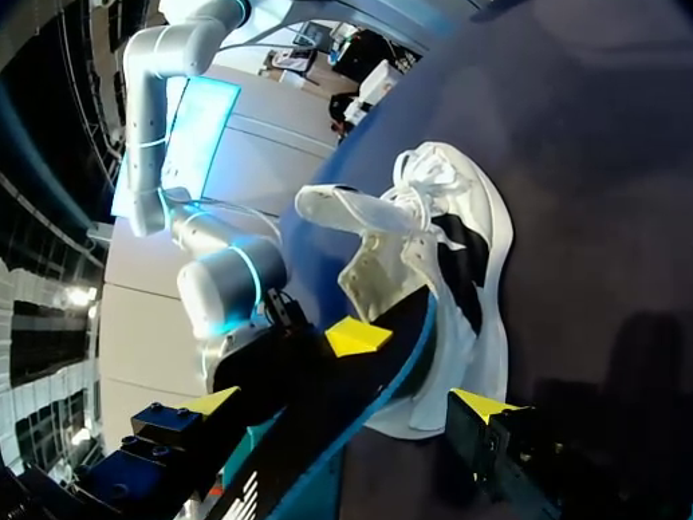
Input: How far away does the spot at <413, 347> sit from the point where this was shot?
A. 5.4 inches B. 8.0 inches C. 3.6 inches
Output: A. 5.4 inches
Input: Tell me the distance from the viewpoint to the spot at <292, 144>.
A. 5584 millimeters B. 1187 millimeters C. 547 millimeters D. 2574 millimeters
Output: D. 2574 millimeters
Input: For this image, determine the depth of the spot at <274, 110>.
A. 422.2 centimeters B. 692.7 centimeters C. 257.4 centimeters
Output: C. 257.4 centimeters
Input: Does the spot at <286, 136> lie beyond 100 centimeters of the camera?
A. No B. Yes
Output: B. Yes
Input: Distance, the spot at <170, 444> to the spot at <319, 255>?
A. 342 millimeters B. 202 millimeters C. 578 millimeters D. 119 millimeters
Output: C. 578 millimeters
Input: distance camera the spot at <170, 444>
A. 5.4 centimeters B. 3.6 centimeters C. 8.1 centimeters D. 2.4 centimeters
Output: A. 5.4 centimeters
